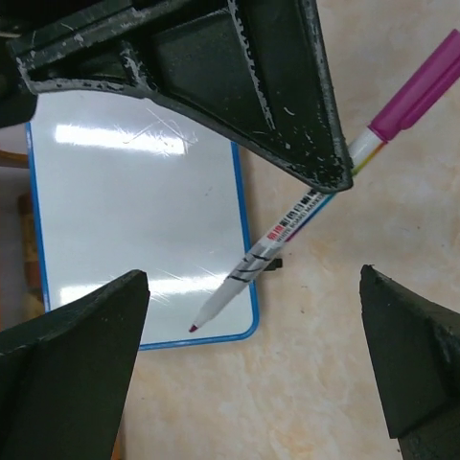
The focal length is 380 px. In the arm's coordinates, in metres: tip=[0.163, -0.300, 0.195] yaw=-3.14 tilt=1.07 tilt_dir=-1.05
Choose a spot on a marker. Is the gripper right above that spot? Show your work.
Marker: at (453, 57)
Where the gripper would land: (413, 254)
Error right in the image ≈ 0.066 m
Error up in the image ≈ 0.078 m
Image right, in the arm's axes = (cos(yaw), sin(yaw)) = (cos(-3.14), sin(-3.14)) = (-1.000, -0.002)
Image up, in the arm's axes = (-sin(yaw), cos(yaw)) = (0.002, -1.000)
Move = error right · image right + error up · image up = 0.066 · (-1.000, -0.002) + 0.078 · (0.002, -1.000) = (-0.066, -0.078) m
New position = tip + move = (0.163, -0.300) + (-0.066, -0.078) = (0.097, -0.378) m
Distance to move = √((-0.066)² + (-0.078)²) = 0.102 m
Lined up (within 0.02 m)? 0.102 ≥ 0.02, so no
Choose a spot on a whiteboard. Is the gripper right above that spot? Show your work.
Whiteboard: at (136, 186)
Where the gripper would land: (413, 254)
Error right in the image ≈ -0.231 m
Error up in the image ≈ 0.061 m
Image right, in the arm's axes = (cos(yaw), sin(yaw)) = (cos(-3.14), sin(-3.14)) = (-1.000, -0.002)
Image up, in the arm's axes = (-sin(yaw), cos(yaw)) = (0.002, -1.000)
Move = error right · image right + error up · image up = -0.231 · (-1.000, -0.002) + 0.061 · (0.002, -1.000) = (0.231, -0.061) m
New position = tip + move = (0.163, -0.300) + (0.231, -0.061) = (0.394, -0.361) m
Distance to move = √(0.231² + (-0.061)²) = 0.239 m
Lined up (within 0.02 m)? 0.239 ≥ 0.02, so no
